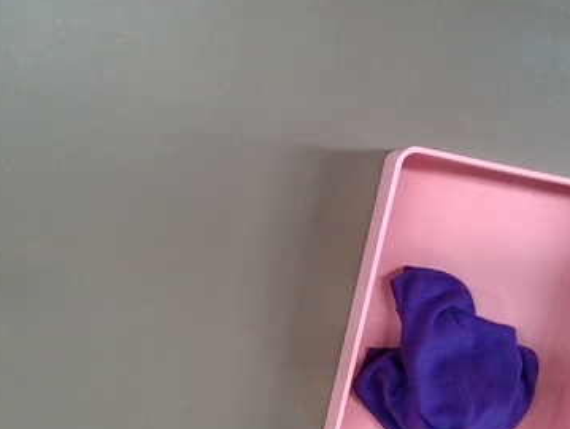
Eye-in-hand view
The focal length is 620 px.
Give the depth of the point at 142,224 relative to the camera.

55.9cm

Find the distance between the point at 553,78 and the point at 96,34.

39.5cm

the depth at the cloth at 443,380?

52.6cm

